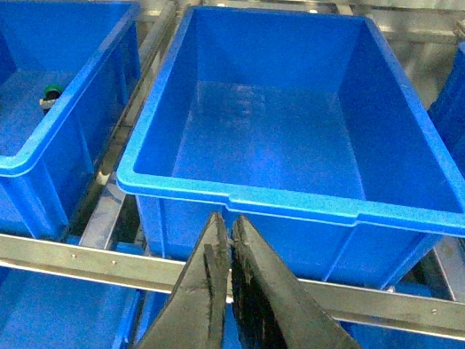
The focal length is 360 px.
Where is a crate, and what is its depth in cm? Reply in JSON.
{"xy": [285, 119], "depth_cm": 72.2}
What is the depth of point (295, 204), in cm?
32.5
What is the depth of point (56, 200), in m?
0.451
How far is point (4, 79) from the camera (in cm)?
81.1
